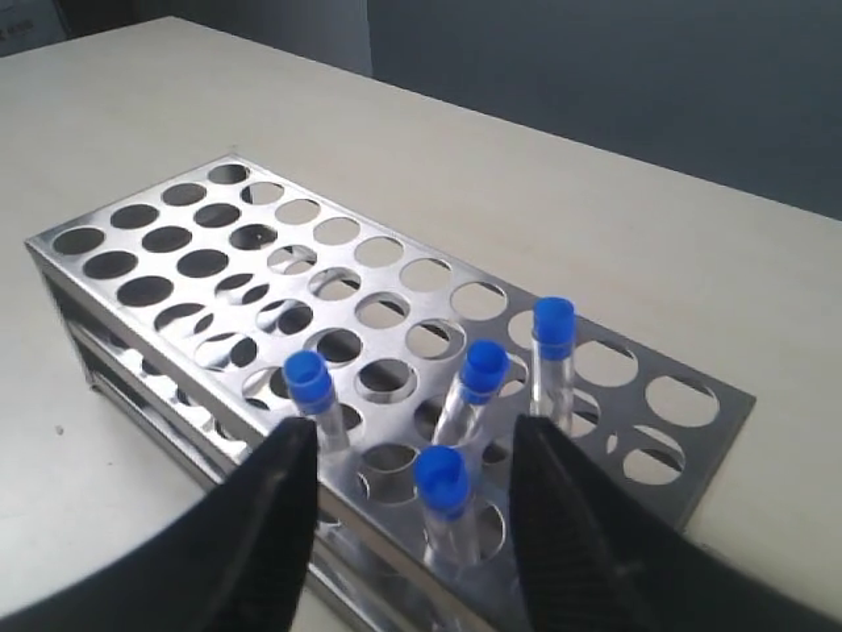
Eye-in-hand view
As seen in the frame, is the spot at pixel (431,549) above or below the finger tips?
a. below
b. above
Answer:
a
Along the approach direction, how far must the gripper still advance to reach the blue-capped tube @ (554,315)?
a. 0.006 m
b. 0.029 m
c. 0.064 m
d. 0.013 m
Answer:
c
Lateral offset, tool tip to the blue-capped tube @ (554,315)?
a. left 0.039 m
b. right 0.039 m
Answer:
b
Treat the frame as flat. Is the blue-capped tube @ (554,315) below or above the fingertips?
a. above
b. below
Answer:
a
